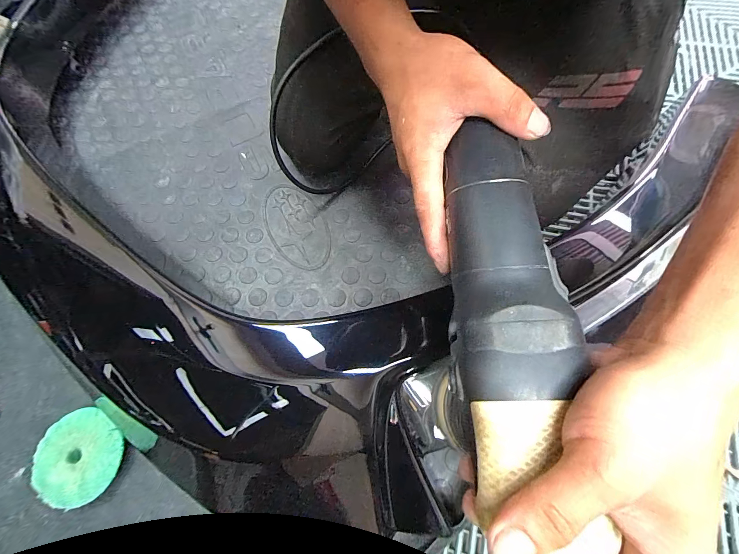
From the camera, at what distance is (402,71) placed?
224mm

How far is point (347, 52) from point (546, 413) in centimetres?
38.8

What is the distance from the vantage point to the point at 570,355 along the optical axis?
6.42 inches

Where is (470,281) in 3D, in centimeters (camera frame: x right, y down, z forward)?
(6.1, 0.3, 19.7)

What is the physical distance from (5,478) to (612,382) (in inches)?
23.30

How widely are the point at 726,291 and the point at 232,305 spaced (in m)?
0.443

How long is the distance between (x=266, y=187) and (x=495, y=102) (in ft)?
1.241

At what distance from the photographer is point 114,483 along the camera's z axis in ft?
1.165

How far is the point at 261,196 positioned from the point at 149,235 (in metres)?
0.162

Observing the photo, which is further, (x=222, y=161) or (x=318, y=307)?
(x=222, y=161)

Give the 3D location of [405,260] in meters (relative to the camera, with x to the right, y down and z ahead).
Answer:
(0.047, -0.022, 0.438)

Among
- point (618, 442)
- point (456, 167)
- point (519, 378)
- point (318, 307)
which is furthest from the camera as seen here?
point (318, 307)

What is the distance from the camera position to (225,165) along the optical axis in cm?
51.6

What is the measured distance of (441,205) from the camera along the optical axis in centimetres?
23.3

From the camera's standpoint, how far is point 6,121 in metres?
0.435

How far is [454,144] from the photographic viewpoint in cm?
23.1

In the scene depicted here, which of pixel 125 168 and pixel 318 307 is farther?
pixel 125 168

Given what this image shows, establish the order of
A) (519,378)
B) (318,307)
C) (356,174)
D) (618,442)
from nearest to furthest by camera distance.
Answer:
(618,442)
(519,378)
(318,307)
(356,174)

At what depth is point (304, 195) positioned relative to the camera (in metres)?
0.494

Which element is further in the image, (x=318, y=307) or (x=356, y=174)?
(x=356, y=174)

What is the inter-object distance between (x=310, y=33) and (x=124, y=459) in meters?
0.513

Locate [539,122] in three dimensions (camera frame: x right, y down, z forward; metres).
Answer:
(0.112, -0.102, 0.216)

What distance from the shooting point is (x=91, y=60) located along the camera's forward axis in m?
0.594
